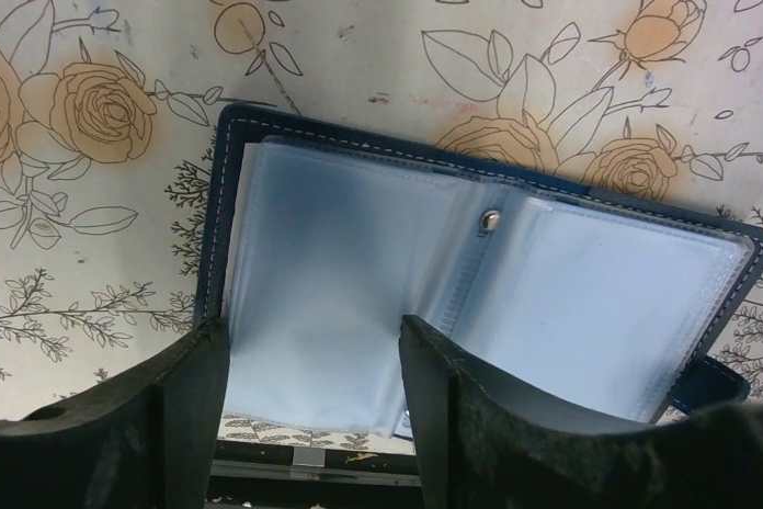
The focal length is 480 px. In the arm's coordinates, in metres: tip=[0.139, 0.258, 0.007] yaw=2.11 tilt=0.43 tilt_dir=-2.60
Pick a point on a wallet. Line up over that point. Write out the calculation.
Wallet: at (581, 282)
Spot straight below the gripper: (314, 327)
Offset right in the picture ~ 0.077 m
Offset up in the picture ~ 0.018 m
Picture right, in the arm's axes = (cos(yaw), sin(yaw)) = (cos(2.11), sin(2.11)) = (-0.513, 0.858)
Picture up, in the arm's axes = (-sin(yaw), cos(yaw)) = (-0.858, -0.513)
Move = offset right * picture right + offset up * picture up = 0.077 * (-0.513, 0.858) + 0.018 * (-0.858, -0.513) = (-0.055, 0.057) m
Target = tip + move = (0.139, 0.258) + (-0.055, 0.057) = (0.084, 0.315) m
Length of the move = sqrt((-0.055)**2 + 0.057**2) = 0.079 m
Already lined up (within 0.02 m)? 0.079 >= 0.02, so no
